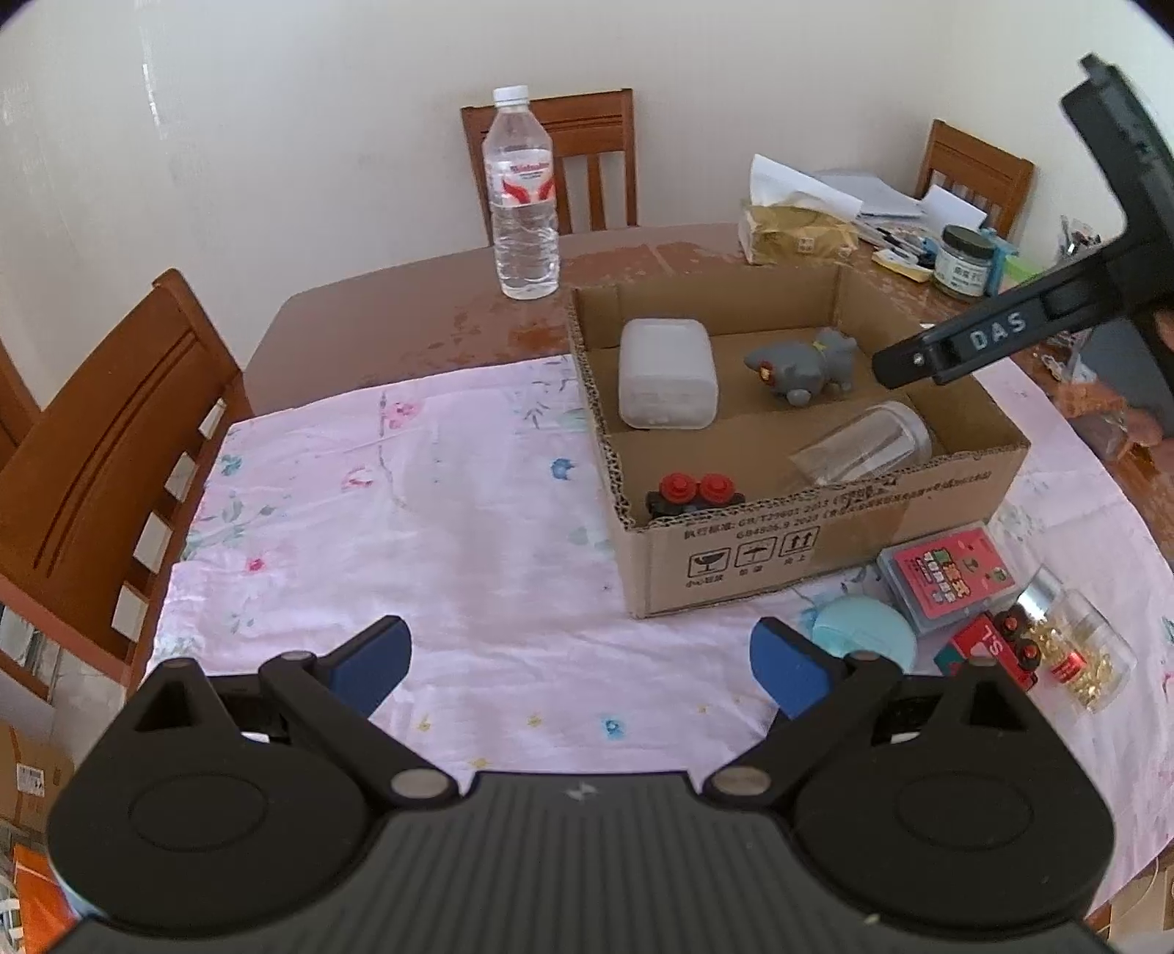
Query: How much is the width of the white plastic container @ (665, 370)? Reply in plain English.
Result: My estimate is 2.4 inches.
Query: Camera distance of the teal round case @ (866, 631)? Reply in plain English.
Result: It's roughly 9.4 inches from the lens.
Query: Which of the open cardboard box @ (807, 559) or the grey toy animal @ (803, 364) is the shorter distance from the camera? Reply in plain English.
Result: The open cardboard box is nearer the lens.
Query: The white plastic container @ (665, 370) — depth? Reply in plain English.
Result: 12.9 inches or so.
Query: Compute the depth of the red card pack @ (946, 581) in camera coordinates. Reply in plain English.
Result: Roughly 9.8 inches from the viewpoint.
